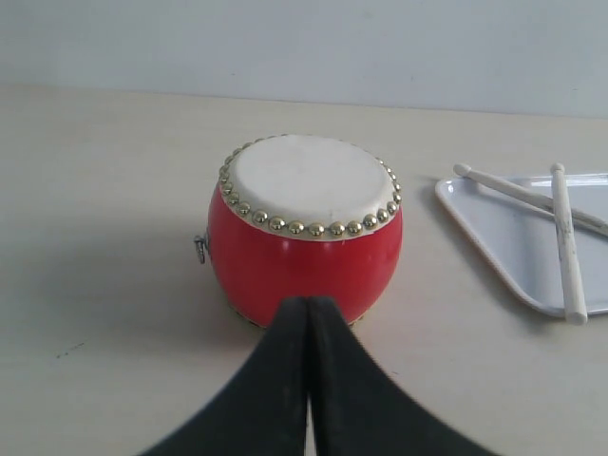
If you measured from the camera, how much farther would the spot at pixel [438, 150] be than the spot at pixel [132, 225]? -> approximately 17.2 centimetres
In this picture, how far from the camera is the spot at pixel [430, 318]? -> approximately 35.7 centimetres
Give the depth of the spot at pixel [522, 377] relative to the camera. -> approximately 32.2 centimetres
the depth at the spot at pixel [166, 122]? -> approximately 58.0 centimetres
